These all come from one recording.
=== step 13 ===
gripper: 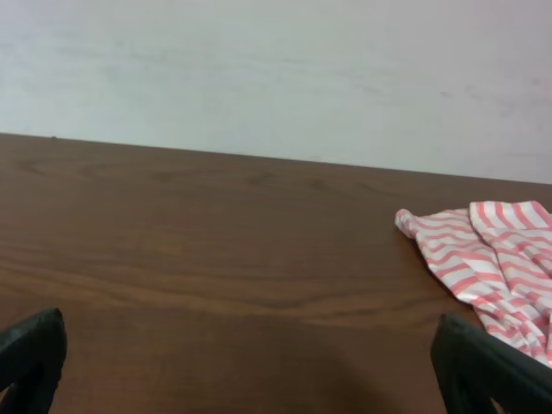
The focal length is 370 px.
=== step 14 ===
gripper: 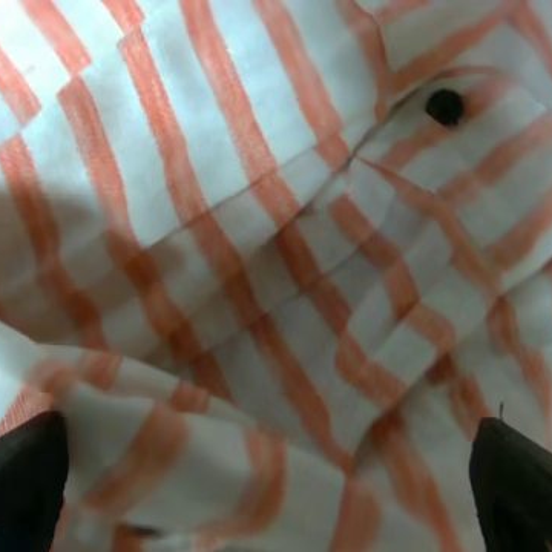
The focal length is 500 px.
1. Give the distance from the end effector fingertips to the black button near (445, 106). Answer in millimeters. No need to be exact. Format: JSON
{"value_mm": 132}
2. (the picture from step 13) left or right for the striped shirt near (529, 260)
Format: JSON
{"value": "right"}
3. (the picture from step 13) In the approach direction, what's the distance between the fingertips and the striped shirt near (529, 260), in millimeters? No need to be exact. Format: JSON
{"value_mm": 268}
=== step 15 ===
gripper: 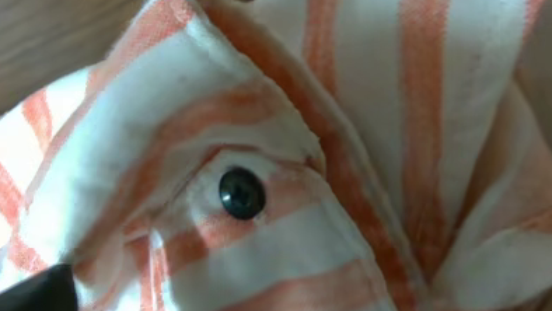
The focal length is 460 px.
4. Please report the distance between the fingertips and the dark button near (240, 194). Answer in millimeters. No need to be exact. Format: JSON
{"value_mm": 26}
